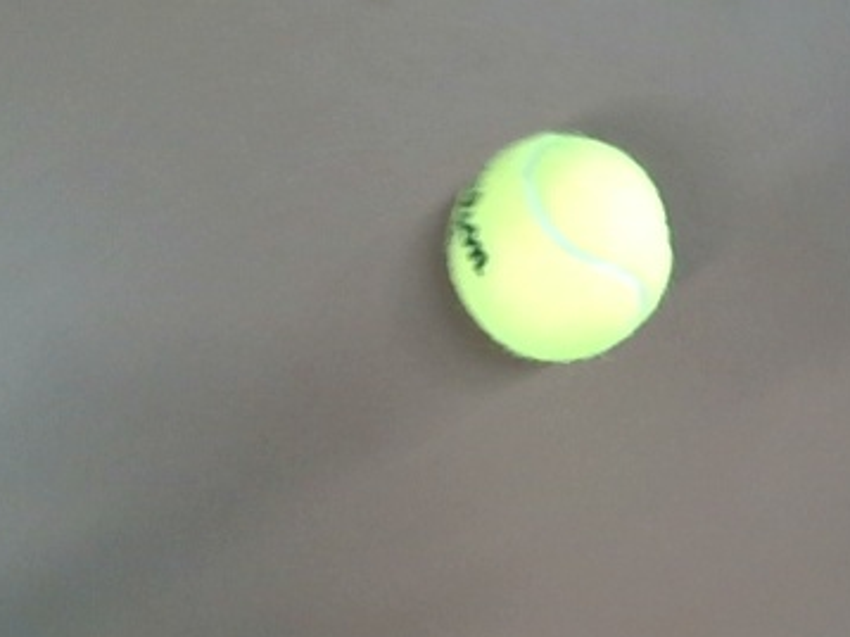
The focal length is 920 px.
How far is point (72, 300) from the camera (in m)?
0.30
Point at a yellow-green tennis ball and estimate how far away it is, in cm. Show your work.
Pixel: (559, 255)
Opposite edges: (480, 326), (640, 167)
Apparent size = sqrt((640 - 480)**2 + (326 - 167)**2) = 226 px
Actual size ~ 6.7 cm
Depth = focal length * actual size / apparent size = 920 * 6.7 / 226 = 27.3 cm
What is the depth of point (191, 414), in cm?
31.5
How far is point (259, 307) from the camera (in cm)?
30.8
